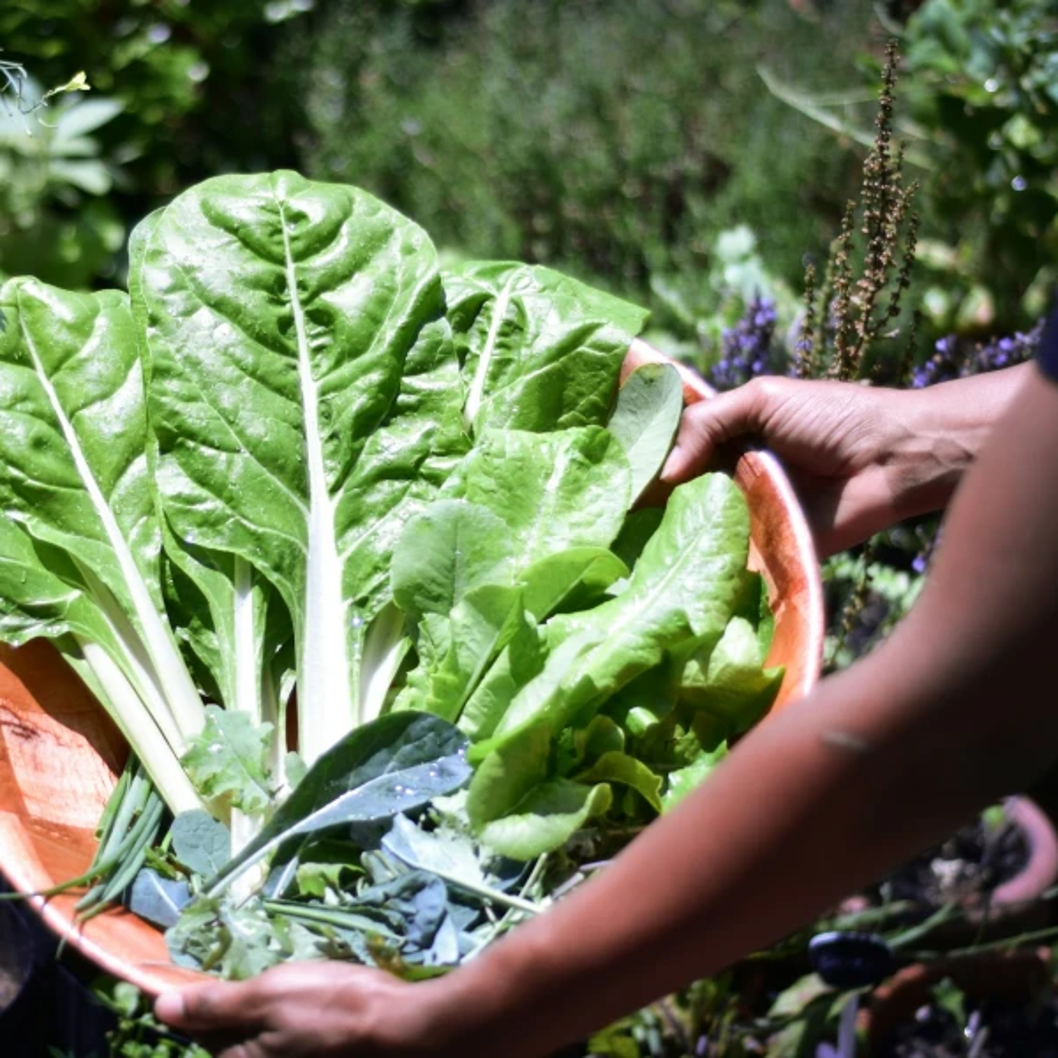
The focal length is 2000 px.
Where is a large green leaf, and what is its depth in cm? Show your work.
Location: (300, 401)
Opposite edges: (268, 178), (348, 729)
Size in the image = √((348 - 268)² + (729 - 178)²) = 557 px
True size ≈ 30.3 cm
Depth = focal length · true size / size in the image = 2000 · 30.3 / 557 = 108.8 cm
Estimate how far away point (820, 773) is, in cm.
77.6
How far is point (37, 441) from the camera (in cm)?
107.3
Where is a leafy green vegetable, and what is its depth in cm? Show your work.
Location: (364, 783)
Opposite edges: (208, 884), (459, 732)
Size in the image = √((459 - 208)² + (884 - 732)²) = 293 px
True size ≈ 14.3 cm
Depth = focal length · true size / size in the image = 2000 · 14.3 / 293 = 97.6 cm
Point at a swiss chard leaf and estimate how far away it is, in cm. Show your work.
Location: (536, 346)
Opposite edges: (445, 286), (614, 390)
Size in the image = √((614 - 445)² + (390 - 286)²) = 198 px
True size ≈ 11.1 cm
Depth = focal length · true size / size in the image = 2000 · 11.1 / 198 = 112.1 cm
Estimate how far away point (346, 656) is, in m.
1.062
